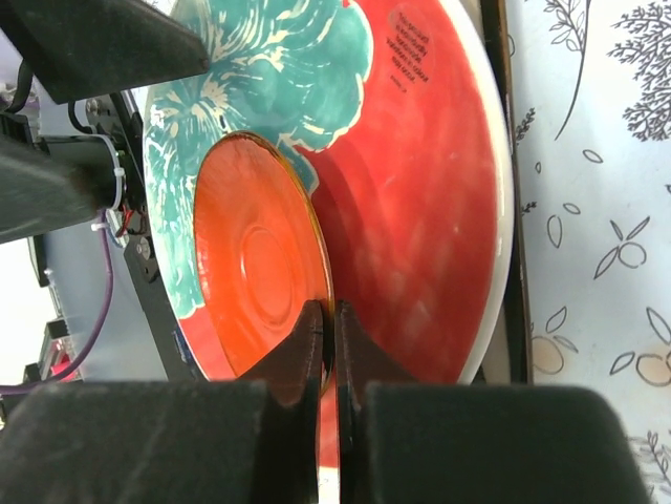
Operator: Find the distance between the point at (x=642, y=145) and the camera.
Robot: Approximately 107 mm.
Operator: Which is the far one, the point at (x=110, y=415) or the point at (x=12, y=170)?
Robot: The point at (x=12, y=170).
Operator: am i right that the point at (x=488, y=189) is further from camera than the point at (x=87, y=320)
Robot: No.
